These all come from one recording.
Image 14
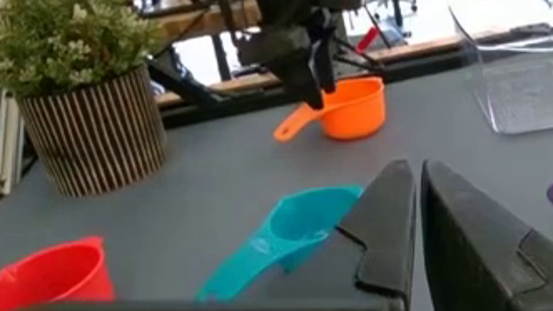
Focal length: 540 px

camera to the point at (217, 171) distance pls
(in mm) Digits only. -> 623
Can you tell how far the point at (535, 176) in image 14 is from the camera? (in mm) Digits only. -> 447
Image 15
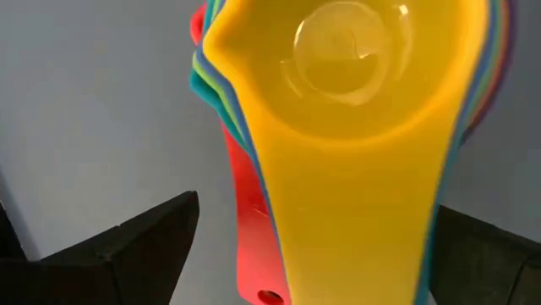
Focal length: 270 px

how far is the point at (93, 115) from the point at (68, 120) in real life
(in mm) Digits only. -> 20
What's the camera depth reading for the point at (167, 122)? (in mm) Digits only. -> 157
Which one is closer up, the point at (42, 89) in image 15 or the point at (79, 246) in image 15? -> point at (79, 246) in image 15
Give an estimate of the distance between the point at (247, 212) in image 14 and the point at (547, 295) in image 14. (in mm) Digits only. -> 470
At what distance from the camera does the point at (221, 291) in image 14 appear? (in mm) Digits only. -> 348
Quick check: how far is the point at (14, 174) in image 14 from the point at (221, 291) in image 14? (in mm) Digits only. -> 484
